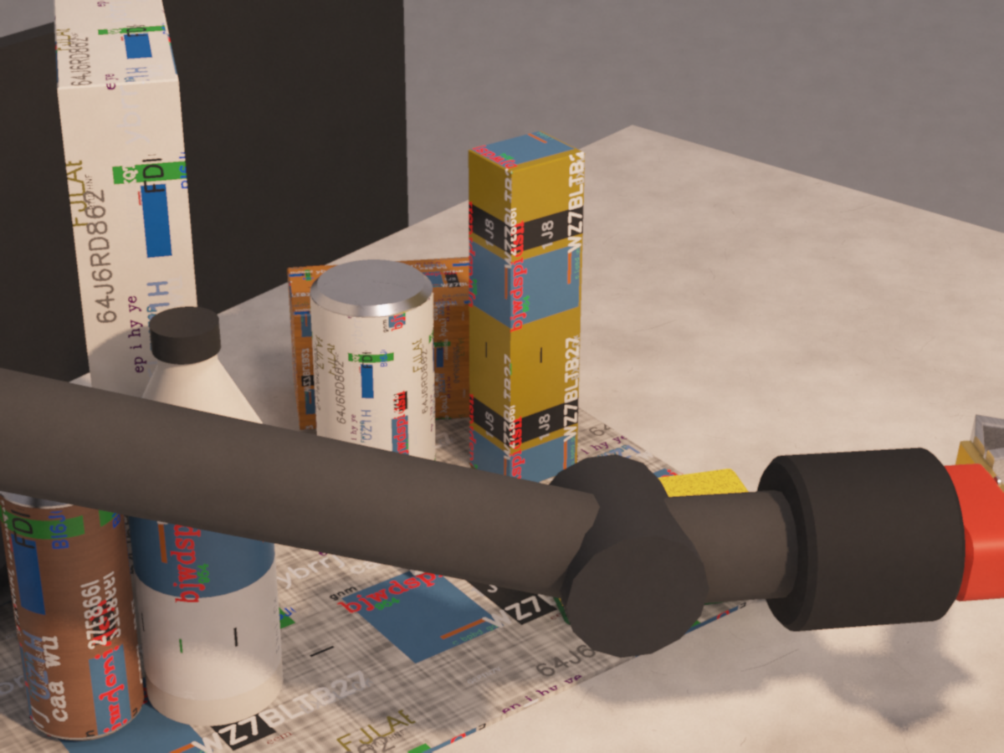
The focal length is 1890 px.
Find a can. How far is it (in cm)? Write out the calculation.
Location: (375, 356)
Endpoints: (314, 361), (434, 359)
Size in the image = √((434 - 314)² + (361 - 359)²) = 120 px
True size ≈ 6.5 cm
Depth = focal length × true size / size in the image = 1890 × 6.5 / 120 = 102.4 cm
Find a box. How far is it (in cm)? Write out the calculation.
Location: (525, 304)
Endpoints: (469, 306), (581, 306)
Size in the image = 581 - 469 = 112 px
True size ≈ 6.1 cm
Depth = focal length × true size / size in the image = 1890 × 6.1 / 112 = 102.9 cm
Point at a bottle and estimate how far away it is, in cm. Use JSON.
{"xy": [202, 572], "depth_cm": 83.8}
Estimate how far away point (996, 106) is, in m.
3.372
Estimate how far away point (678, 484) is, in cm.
100.3
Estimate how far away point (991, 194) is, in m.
3.019
